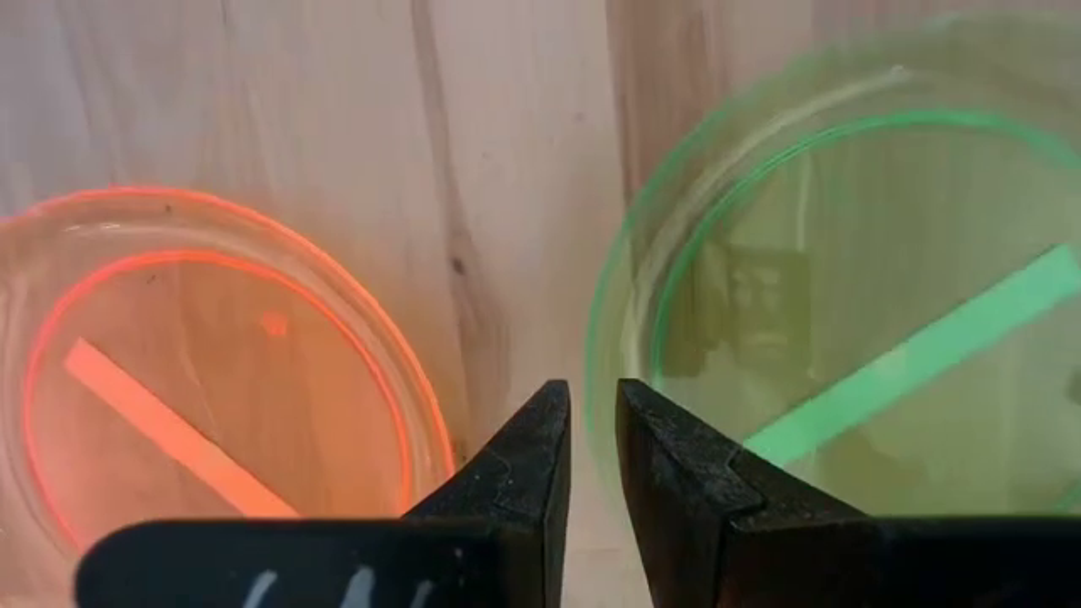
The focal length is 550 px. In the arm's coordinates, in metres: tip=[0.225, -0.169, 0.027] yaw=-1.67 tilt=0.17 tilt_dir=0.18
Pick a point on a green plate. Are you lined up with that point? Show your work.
Green plate: pixel (862, 269)
Going straight down, the gripper lands at: (589, 349)
Error right in the picture ~ 0.071 m
Error up in the picture ~ 0.022 m
Picture right, in the arm's axes = (cos(yaw), sin(yaw)) = (cos(-1.67), sin(-1.67)) = (-0.099, -0.995)
Picture up, in the arm's axes = (-sin(yaw), cos(yaw)) = (0.995, -0.099)
Move = error right * picture right + error up * picture up = 0.071 * (-0.099, -0.995) + 0.022 * (0.995, -0.099) = (0.015, -0.073) m
Target = tip + move = (0.225, -0.169) + (0.015, -0.073) = (0.240, -0.242) m
Length of the move = sqrt(0.015**2 + (-0.073)**2) = 0.075 m
Lined up (within 0.02 m)? 0.075 >= 0.02, so no
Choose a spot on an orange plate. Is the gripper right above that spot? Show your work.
Orange plate: pixel (201, 365)
Going straight down, the gripper lands at: (589, 349)
Error right in the picture ~ -0.112 m
Error up in the picture ~ -0.005 m
Picture right, in the arm's axes = (cos(yaw), sin(yaw)) = (cos(-1.67), sin(-1.67)) = (-0.099, -0.995)
Picture up, in the arm's axes = (-sin(yaw), cos(yaw)) = (0.995, -0.099)
Move = error right * picture right + error up * picture up = -0.112 * (-0.099, -0.995) + (-0.005) * (0.995, -0.099) = (0.006, 0.112) m
Target = tip + move = (0.225, -0.169) + (0.006, 0.112) = (0.231, -0.057) m
Length of the move = sqrt(0.006**2 + 0.112**2) = 0.112 m
Lined up (within 0.02 m)? 0.112 >= 0.02, so no
